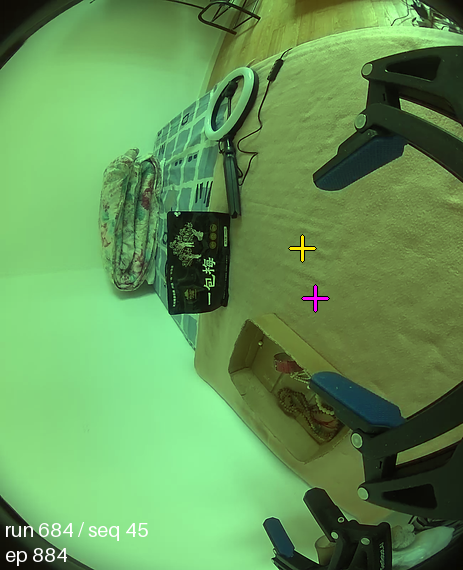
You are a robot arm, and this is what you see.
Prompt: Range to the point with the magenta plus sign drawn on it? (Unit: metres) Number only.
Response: 0.337

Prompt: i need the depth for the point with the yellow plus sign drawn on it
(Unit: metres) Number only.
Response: 0.349

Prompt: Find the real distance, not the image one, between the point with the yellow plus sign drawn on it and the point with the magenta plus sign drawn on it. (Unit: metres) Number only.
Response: 0.083

